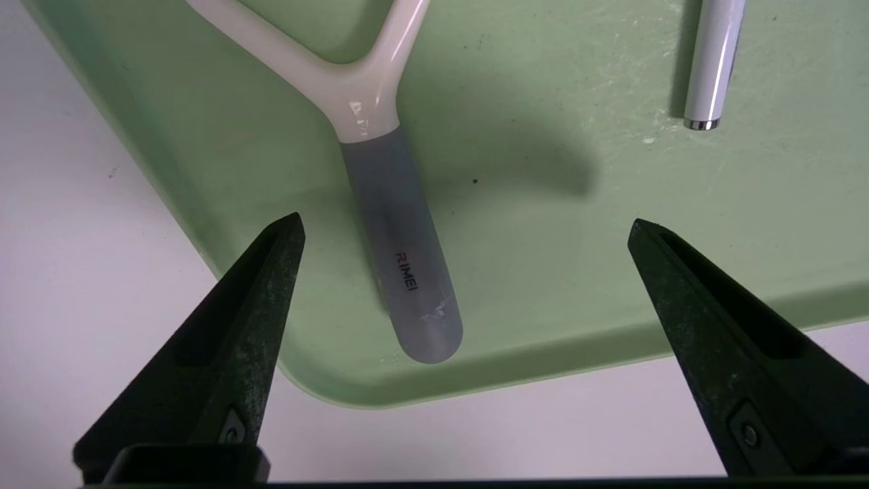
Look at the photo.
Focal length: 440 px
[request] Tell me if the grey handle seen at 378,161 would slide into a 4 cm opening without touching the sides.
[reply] yes
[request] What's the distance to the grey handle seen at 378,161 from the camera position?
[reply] about 11.6 cm
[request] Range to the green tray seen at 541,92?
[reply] about 12.2 cm
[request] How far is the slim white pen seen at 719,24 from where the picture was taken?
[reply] about 10.7 cm
